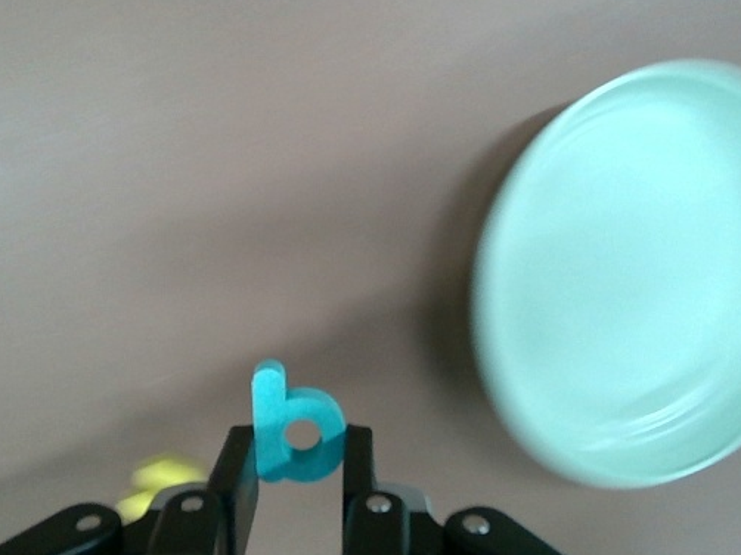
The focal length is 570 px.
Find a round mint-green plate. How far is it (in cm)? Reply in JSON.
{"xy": [639, 304], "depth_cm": 28.8}
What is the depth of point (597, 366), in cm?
28.5
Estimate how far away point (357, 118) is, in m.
0.247
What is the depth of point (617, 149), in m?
0.272
